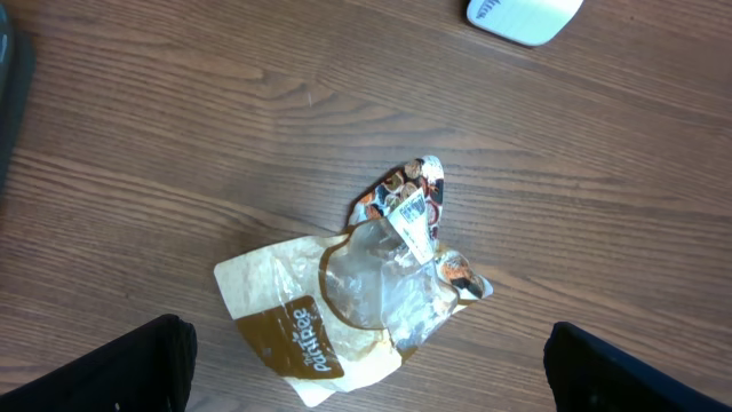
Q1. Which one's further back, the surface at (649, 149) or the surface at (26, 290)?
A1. The surface at (649, 149) is the farther one.

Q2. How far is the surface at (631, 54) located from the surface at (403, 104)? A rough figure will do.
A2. My estimate is 0.26 meters.

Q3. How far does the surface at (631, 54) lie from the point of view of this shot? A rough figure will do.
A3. It's roughly 0.39 meters from the lens.

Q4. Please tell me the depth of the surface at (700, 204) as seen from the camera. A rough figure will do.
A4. Roughly 0.39 meters from the viewpoint.

